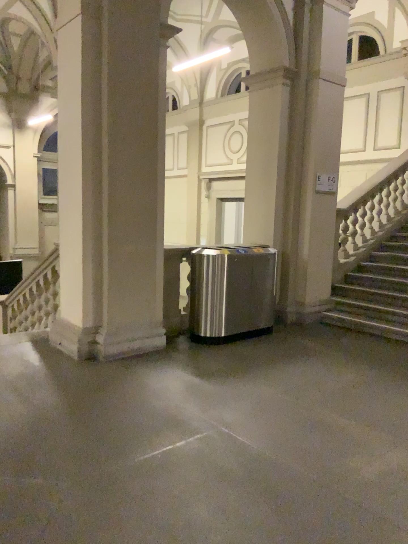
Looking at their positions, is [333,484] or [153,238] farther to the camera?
[153,238]

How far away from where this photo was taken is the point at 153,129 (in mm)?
4395

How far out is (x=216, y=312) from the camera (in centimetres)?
475

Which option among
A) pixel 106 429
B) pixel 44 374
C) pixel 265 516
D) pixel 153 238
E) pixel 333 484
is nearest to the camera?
pixel 265 516

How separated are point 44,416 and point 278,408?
1.65m

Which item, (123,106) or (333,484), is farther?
(123,106)

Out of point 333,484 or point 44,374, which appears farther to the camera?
point 44,374

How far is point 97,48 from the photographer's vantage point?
407 cm

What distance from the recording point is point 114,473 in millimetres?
2426

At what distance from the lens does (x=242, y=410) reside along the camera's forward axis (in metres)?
3.29

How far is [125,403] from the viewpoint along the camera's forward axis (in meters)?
3.33

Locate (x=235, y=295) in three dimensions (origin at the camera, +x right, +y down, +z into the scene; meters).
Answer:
(0.36, 0.32, 4.96)

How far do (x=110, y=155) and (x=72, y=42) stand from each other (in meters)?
1.08

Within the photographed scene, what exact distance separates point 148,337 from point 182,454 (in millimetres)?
1997

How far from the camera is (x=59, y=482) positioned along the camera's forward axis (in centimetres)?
234

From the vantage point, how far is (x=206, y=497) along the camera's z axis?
88.8 inches

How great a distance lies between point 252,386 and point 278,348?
3.90ft

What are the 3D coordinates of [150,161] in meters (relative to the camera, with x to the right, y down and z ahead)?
(-0.51, -1.02, 4.41)

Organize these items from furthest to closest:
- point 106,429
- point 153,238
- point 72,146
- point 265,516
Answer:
point 153,238 > point 72,146 > point 106,429 > point 265,516

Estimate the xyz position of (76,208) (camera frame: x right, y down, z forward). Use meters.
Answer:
(-1.17, -0.54, 4.20)

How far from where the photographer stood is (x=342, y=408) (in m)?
3.38

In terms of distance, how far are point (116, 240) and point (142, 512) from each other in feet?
8.52

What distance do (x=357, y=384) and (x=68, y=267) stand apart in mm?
2843
